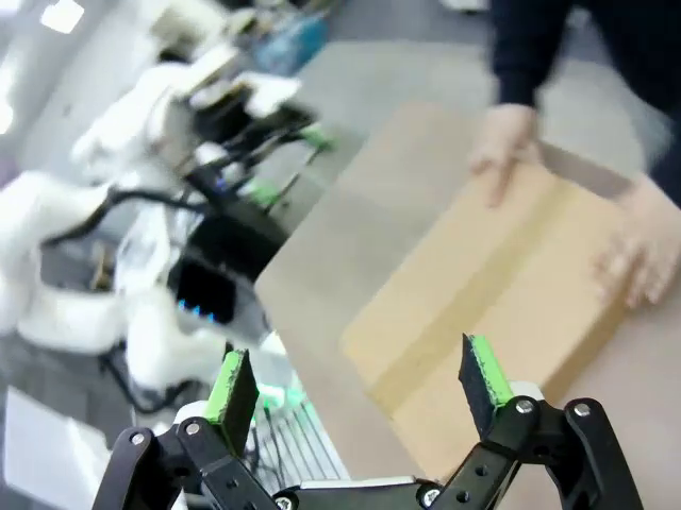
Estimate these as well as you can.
the spot at (511, 146) camera depth:
18 in
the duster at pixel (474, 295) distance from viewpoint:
Not in this picture
camera range to the spot at (525, 134):
17 in
depth to the box at pixel (495, 286):
17 in
